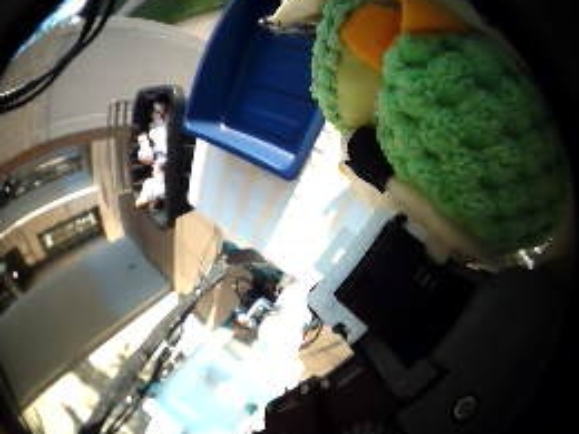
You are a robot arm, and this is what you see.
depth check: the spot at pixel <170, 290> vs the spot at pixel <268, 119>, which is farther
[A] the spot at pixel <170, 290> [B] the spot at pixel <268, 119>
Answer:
A
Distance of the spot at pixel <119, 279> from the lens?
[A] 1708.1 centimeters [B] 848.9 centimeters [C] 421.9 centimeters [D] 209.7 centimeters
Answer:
D
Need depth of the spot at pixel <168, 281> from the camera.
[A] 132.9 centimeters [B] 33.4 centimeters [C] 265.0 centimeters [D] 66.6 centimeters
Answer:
C
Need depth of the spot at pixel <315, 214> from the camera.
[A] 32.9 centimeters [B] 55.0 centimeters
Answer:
A
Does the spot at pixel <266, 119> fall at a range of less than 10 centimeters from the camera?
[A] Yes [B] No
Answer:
B
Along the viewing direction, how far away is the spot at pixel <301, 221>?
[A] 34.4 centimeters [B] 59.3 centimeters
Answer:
A
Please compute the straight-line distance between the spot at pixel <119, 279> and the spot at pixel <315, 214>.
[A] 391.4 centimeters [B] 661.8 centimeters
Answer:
A
